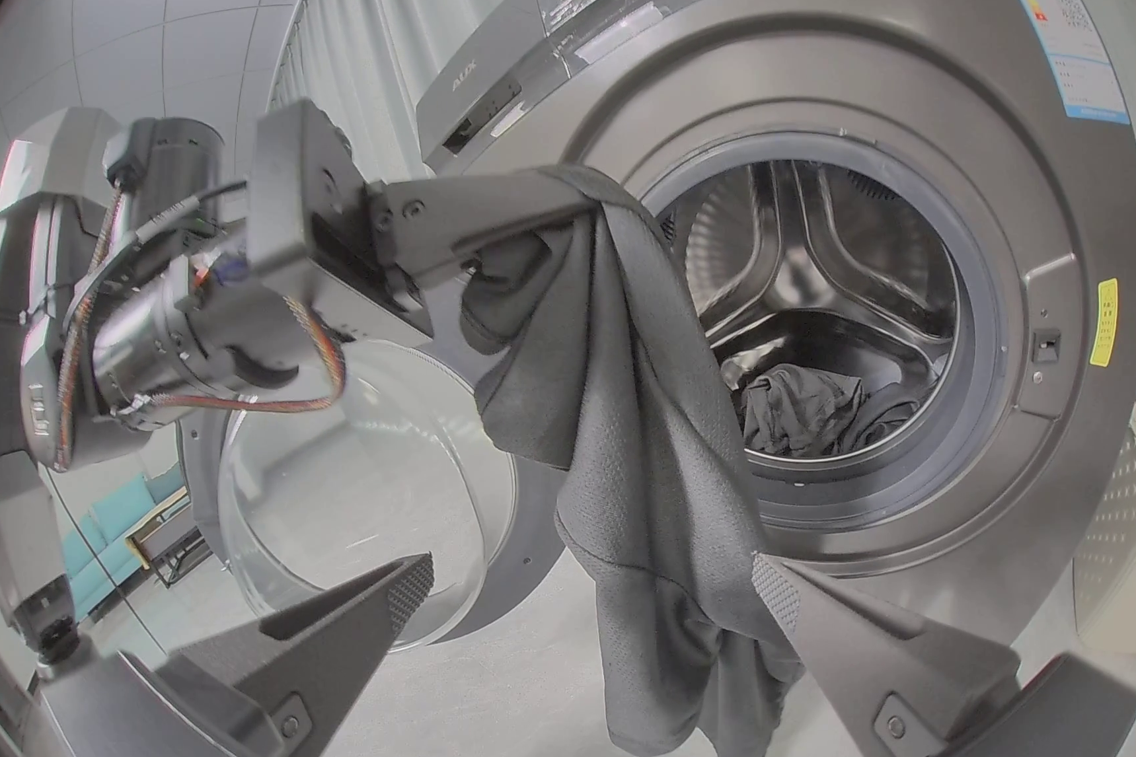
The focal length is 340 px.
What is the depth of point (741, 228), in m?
0.455
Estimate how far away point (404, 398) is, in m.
0.292
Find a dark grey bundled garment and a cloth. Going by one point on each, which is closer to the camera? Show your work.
Dark grey bundled garment: pixel (608, 388), depth ≈ 11.6 cm
Cloth: pixel (798, 413), depth ≈ 36.6 cm
Compare the depths: 11.6 < 36.6
Answer: dark grey bundled garment
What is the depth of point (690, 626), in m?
0.136
